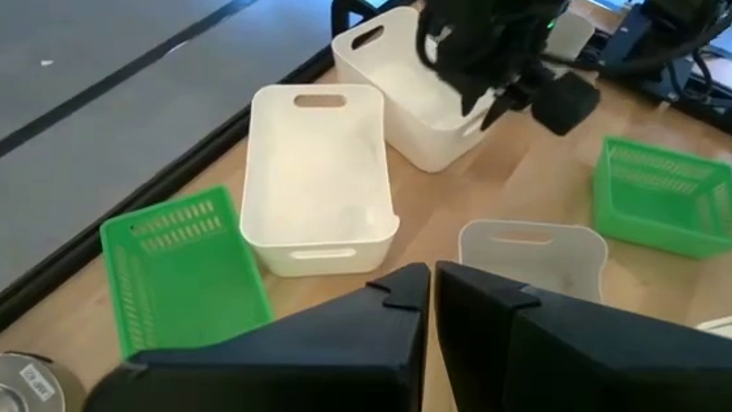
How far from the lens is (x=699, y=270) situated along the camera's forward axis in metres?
0.479

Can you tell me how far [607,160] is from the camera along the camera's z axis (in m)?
0.489

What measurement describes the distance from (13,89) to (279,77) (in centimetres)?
104.4

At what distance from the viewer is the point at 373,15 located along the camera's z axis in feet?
2.045

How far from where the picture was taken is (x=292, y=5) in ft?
7.502

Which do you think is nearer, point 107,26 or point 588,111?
point 588,111

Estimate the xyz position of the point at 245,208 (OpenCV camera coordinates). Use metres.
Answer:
(-0.110, 0.003, 0.394)

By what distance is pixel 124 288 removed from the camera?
386 mm

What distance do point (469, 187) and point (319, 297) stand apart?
23.1cm

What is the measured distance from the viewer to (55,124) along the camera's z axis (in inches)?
66.58

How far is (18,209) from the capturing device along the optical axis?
4.785ft

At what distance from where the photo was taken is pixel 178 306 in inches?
16.38

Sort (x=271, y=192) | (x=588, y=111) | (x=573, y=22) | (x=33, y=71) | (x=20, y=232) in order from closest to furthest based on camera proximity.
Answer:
(x=588, y=111), (x=271, y=192), (x=573, y=22), (x=20, y=232), (x=33, y=71)

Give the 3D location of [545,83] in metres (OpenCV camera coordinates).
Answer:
(0.169, -0.115, 0.389)

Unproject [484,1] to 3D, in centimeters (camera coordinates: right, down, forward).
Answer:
(8.8, -15.1, 30.9)

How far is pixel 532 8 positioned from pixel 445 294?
0.315m

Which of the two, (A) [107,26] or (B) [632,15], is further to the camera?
(A) [107,26]

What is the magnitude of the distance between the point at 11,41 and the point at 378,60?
7.071ft

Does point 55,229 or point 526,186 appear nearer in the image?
point 526,186

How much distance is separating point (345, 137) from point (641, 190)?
39.2cm

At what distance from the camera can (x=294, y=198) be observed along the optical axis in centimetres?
49.4

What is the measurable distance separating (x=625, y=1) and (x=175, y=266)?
0.852m

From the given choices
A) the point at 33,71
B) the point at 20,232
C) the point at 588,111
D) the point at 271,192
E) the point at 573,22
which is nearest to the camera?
the point at 588,111
